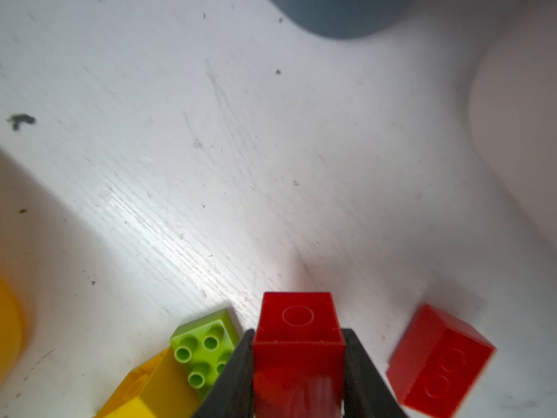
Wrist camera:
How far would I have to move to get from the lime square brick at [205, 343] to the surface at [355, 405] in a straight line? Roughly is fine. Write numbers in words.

Nine centimetres.

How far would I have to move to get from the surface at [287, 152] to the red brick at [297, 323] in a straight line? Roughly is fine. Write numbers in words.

Eight centimetres.

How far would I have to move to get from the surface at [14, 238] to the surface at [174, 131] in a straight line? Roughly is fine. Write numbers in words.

Ten centimetres.

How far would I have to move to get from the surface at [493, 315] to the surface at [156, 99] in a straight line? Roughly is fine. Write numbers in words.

Twenty-two centimetres.

